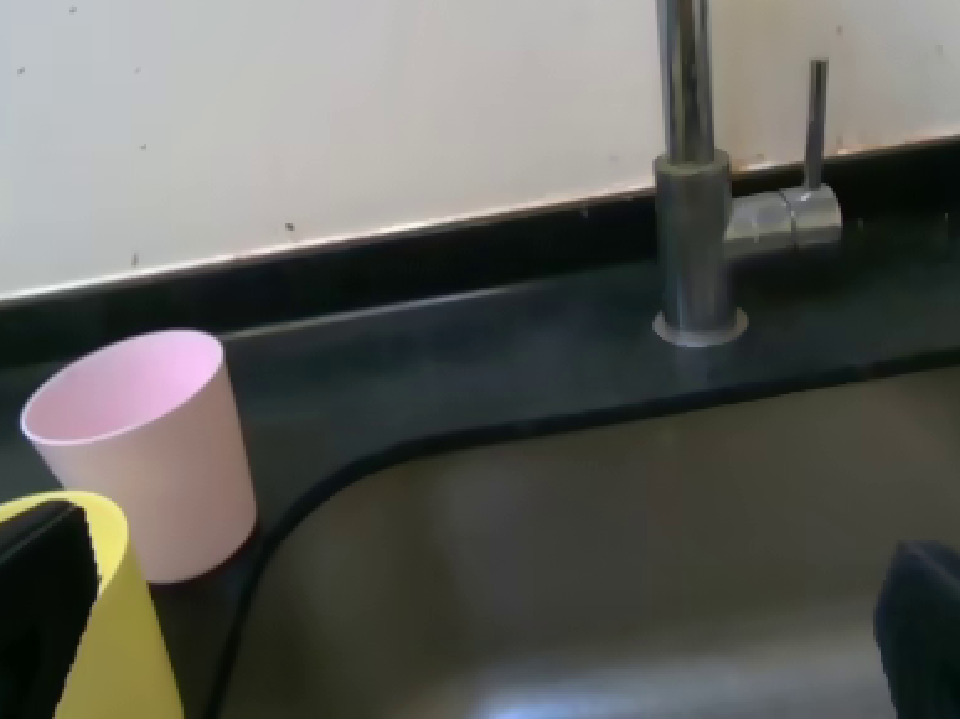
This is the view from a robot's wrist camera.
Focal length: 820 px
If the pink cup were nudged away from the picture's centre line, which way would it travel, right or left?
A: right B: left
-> B
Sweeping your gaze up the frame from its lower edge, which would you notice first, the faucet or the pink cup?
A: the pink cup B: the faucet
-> A
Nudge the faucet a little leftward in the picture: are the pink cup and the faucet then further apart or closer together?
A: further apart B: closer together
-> B
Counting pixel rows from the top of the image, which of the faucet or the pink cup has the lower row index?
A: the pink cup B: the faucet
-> B
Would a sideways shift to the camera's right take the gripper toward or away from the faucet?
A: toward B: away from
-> A
